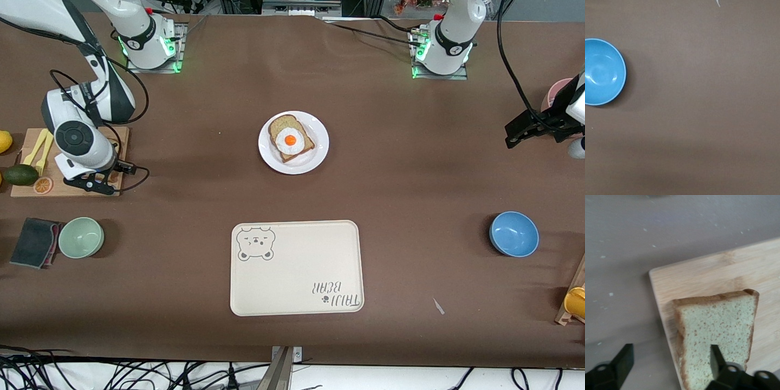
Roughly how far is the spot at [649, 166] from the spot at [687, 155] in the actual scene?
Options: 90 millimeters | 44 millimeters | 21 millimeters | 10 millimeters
90 millimeters
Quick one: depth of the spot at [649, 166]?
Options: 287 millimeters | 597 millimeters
597 millimeters
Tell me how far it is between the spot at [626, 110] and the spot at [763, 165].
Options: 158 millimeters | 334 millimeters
334 millimeters
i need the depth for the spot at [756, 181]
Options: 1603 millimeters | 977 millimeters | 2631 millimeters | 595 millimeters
595 millimeters
